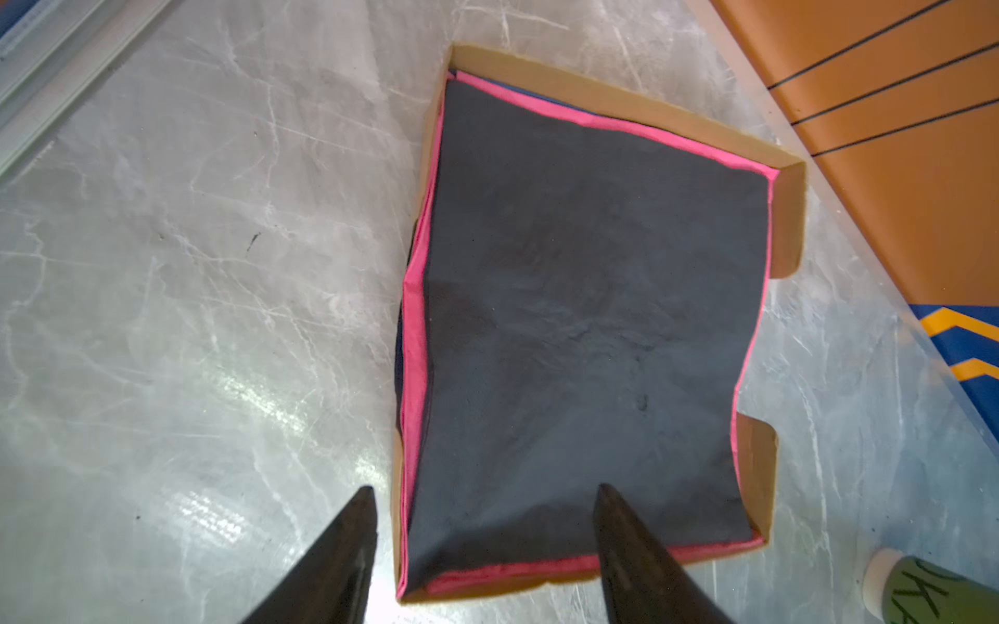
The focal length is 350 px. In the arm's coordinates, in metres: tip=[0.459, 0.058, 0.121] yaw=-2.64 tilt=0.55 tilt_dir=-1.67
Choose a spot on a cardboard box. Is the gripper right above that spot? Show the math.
Cardboard box: at (609, 100)
Spot straight below the gripper: (445, 432)
Offset right in the picture ~ 0.077 m
Offset up in the picture ~ 0.138 m
Picture right, in the arm's axes = (cos(yaw), sin(yaw)) = (cos(-2.64), sin(-2.64)) = (-0.877, -0.481)
Picture up, in the arm's axes = (-sin(yaw), cos(yaw)) = (0.481, -0.877)
Move = offset right * picture right + offset up * picture up = 0.077 * (-0.877, -0.481) + 0.138 * (0.481, -0.877) = (-0.001, -0.158) m
New position = tip + move = (0.459, 0.058) + (-0.001, -0.158) = (0.458, -0.100) m
Distance to move = sqrt((-0.001)**2 + (-0.158)**2) = 0.158 m
Lined up (within 0.02 m)? 0.158 >= 0.02, so no
